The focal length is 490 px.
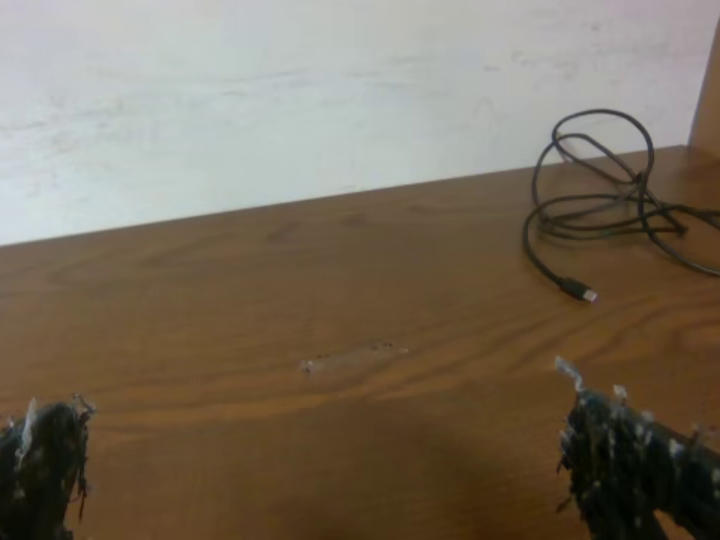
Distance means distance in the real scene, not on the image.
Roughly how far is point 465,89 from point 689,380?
0.40 meters

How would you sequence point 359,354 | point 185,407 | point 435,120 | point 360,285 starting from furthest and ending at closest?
1. point 435,120
2. point 360,285
3. point 359,354
4. point 185,407

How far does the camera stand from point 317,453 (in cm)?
29.5

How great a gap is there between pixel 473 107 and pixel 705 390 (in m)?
0.40

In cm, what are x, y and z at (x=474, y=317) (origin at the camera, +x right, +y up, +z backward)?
(9.0, -3.8, -40.0)

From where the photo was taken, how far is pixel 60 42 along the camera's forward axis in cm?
47.7

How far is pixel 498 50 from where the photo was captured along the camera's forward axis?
0.58 m

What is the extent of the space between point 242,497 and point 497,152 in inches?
20.61

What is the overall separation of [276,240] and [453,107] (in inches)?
10.68

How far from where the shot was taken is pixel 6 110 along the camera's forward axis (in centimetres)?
49.5

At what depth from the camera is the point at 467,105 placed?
604mm

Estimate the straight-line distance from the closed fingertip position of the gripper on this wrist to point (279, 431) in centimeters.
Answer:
23.1

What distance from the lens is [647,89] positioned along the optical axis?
2.107 ft

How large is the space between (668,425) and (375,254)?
10.76 inches

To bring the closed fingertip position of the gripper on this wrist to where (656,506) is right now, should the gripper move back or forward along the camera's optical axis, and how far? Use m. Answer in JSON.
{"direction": "back", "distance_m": 0.024}

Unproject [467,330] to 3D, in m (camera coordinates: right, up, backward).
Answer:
(0.081, -0.047, -0.386)

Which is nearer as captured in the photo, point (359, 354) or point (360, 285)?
point (359, 354)

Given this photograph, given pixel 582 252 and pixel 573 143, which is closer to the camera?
pixel 582 252

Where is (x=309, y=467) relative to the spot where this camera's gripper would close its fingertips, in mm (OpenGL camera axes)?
(-20, -83, -193)

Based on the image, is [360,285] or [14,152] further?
[14,152]

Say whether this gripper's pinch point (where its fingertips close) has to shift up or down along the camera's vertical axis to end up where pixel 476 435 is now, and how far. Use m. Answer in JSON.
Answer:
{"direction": "down", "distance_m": 0.066}

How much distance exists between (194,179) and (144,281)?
0.524 ft

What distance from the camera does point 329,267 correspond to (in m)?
0.48

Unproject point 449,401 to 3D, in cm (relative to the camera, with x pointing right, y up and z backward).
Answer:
(5.7, -8.6, -32.7)

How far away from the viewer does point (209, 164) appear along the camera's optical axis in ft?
1.88

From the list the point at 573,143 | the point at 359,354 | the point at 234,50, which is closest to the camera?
the point at 359,354

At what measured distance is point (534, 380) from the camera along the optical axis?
0.34m
